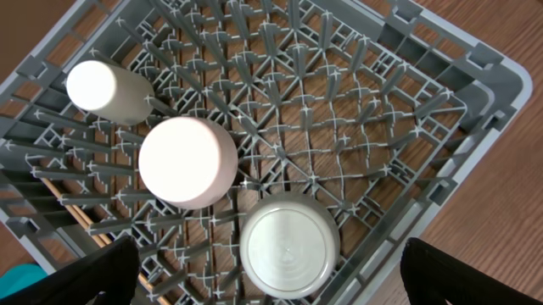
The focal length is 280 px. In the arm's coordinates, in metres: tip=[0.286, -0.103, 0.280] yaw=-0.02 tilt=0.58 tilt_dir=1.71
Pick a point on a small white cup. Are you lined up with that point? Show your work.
Small white cup: pixel (108, 90)
Where the gripper would land: (288, 211)
Offset right in the picture ≈ -0.202 m
Offset up in the picture ≈ 0.131 m
Picture right, in the arm's axes = (cos(yaw), sin(yaw)) = (cos(-0.02), sin(-0.02)) = (1.000, -0.020)
Picture up, in the arm's axes = (-sin(yaw), cos(yaw)) = (0.020, 1.000)
Move = offset right × picture right + offset up × picture up = -0.202 × (1.000, -0.020) + 0.131 × (0.020, 1.000) = (-0.199, 0.135) m
New position = tip + move = (0.286, -0.103) + (-0.199, 0.135) = (0.087, 0.032) m
Length of the move = √((-0.199)² + 0.135²) = 0.240 m
Lined up (within 0.02 m)? 0.240 ≥ 0.02, so no
